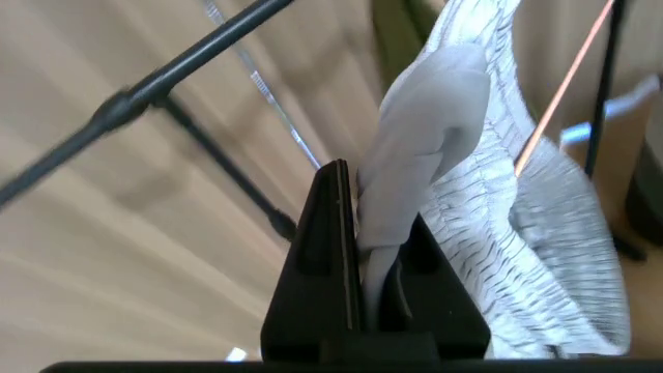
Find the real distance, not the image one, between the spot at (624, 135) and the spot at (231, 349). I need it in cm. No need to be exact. 152
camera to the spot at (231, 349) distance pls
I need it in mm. 1151
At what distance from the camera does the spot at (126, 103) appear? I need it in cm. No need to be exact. 36
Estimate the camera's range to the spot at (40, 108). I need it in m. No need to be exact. 0.49
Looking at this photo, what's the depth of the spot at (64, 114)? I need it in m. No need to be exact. 0.51
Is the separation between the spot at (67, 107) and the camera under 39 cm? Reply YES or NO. NO
